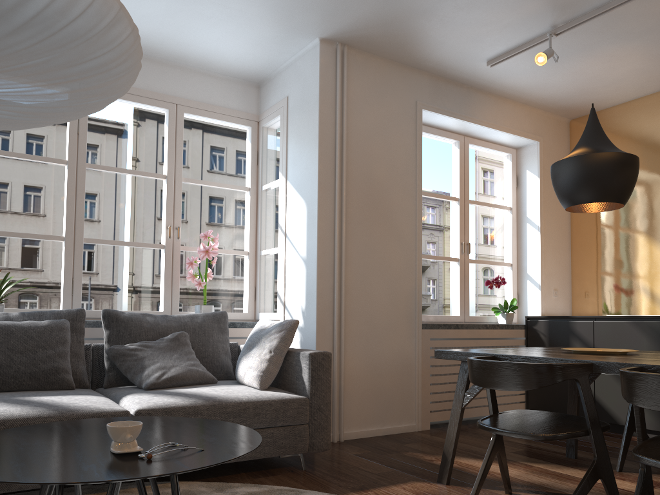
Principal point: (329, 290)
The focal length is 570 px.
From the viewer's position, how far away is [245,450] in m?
1.53

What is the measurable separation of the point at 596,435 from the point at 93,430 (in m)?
1.85

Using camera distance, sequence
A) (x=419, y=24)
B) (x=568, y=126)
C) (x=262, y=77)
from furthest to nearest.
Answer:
(x=568, y=126) > (x=262, y=77) > (x=419, y=24)

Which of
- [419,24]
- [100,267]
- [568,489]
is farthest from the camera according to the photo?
[100,267]

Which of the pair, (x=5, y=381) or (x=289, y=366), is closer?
(x=5, y=381)

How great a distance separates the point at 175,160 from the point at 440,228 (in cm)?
5687

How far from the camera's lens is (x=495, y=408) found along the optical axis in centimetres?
266

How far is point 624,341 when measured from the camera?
4.25 meters

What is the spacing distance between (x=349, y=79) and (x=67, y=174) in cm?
208

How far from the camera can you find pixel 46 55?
4.76 ft

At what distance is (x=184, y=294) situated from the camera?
5264cm

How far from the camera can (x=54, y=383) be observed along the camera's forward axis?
9.92 ft

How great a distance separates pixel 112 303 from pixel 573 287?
2097 inches

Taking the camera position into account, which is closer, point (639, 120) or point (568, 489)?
point (568, 489)

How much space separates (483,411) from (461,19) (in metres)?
2.96

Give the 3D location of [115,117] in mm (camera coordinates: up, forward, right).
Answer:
(7895, 26049, -9824)

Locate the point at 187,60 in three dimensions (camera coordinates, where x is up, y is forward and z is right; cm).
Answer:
(175, 433, -108)

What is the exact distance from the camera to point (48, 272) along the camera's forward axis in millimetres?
52414

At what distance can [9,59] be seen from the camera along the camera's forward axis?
56.4 inches

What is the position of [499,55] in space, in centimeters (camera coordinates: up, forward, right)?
(173, 419, 125)

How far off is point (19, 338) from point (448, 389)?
119 inches

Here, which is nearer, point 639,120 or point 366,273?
point 366,273

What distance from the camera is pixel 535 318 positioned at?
16.2ft
